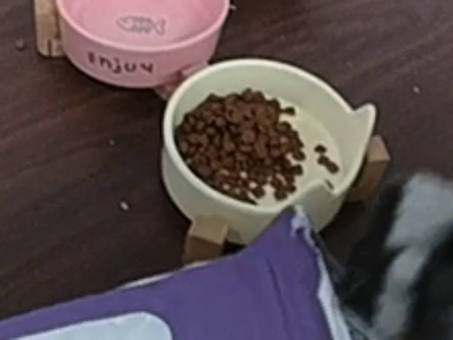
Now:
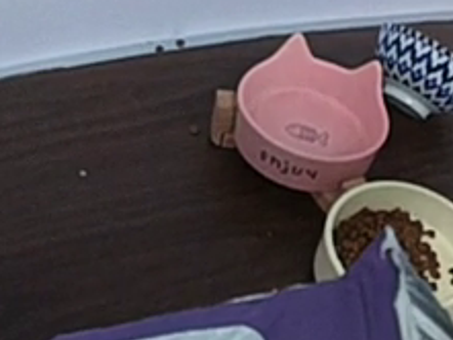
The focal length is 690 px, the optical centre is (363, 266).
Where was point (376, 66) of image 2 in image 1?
out of view
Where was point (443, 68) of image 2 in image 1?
out of view
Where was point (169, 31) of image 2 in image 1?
out of view
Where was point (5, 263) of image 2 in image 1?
out of view
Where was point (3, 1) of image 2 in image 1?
out of view
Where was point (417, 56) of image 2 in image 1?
out of view
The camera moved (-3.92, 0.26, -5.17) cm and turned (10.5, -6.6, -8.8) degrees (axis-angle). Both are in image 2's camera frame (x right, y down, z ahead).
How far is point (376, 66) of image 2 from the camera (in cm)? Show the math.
In image 1: out of view, so can't triangulate
Estimated depth ≈ 56.8 cm
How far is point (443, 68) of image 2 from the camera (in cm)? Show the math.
In image 1: out of view, so can't triangulate
Estimated depth ≈ 59.2 cm
